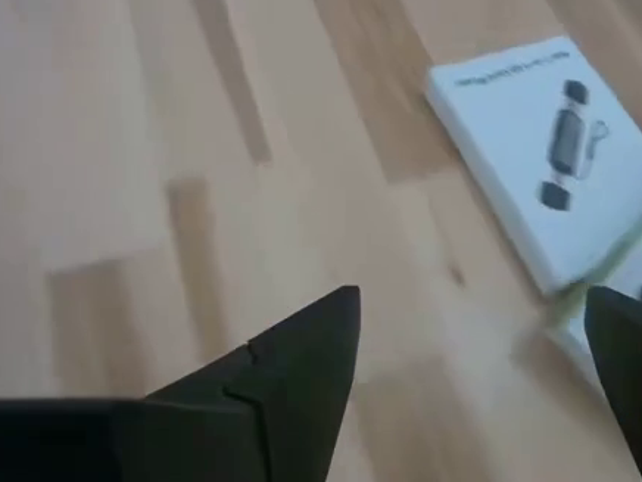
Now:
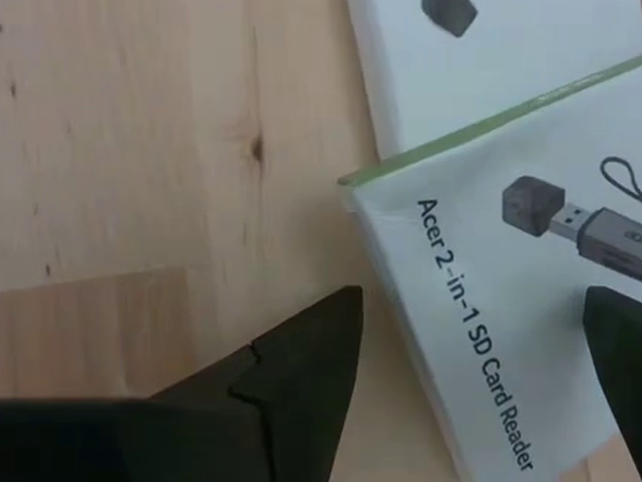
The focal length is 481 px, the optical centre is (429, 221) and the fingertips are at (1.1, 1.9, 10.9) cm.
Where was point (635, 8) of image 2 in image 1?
out of view
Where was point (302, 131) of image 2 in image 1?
[482, 267]
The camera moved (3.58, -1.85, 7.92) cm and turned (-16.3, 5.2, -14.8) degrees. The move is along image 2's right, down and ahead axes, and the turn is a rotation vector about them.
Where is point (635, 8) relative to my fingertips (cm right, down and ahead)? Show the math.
Match in image 1: out of view, so can't triangulate
Depth ≈ 13.6 cm
Right of the camera = (x - centre x) * depth / focal length = (635 - 429) * 13.6 / 481 = 5.8 cm
Down from the camera = (y - centre y) * depth / focal length = (8 - 221) * 13.6 / 481 = -6.0 cm
Offset = (right, down, depth) - fingertips = (5.8, -6.0, 13.6) - (1.1, 1.9, 10.9) = (4.7, -7.9, 2.7) cm
Between the fingers? no
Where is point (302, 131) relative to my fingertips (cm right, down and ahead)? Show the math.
Match in image 1: (482, 267)
Lens distortion: small
With the camera's turn undone = (482, 267) rotated by (16.3, -5.2, 14.8) degrees = (443, 137)
Parallax in x = 443 - 302 = 141 px
Pixels from centre = 443 - 429 = 14 px
Depth = (focal length * move right - pixels from centre * move ahead) / parallax = (481 * 3.58 - 14 * 7.92) / 141 = (1721.98 - 110.88) / 141 = 1611.1 / 141 = 11.4 cm
Right of the camera = (x - centre x) * depth / focal length = (302 - 429) * 11.4 / 481 = -3.0 cm
Down from the camera = (y - centre y) * depth / focal length = (131 - 221) * 11.4 / 481 = -2.1 cm
Offset = (right, down, depth) - fingertips = (-3.0, -2.1, 11.4) - (1.1, 1.9, 10.9) = (-4.1, -4.0, 0.5) cm
Between the fingers? no
